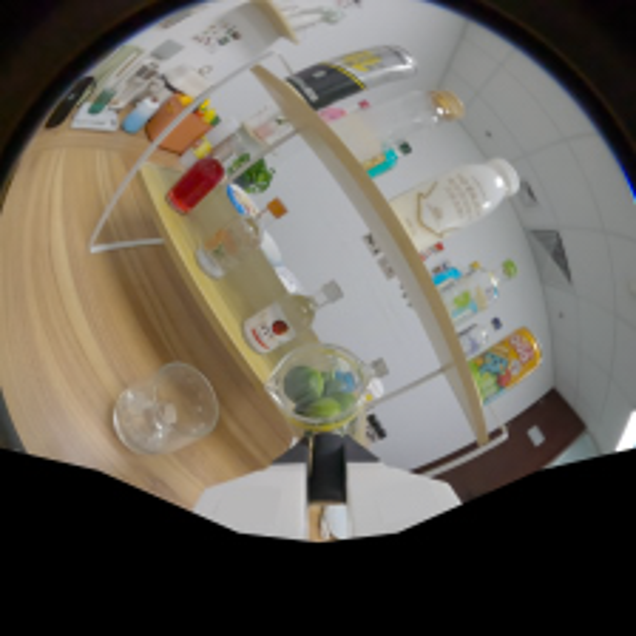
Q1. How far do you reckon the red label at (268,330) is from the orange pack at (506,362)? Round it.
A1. Approximately 24 cm

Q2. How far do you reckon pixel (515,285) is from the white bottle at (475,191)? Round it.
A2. Approximately 235 cm

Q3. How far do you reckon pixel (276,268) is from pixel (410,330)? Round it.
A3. Approximately 169 cm

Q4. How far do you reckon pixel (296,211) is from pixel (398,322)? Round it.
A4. Approximately 127 cm

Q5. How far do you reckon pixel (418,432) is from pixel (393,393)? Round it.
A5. Approximately 242 cm

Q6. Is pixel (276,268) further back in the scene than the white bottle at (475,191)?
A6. Yes

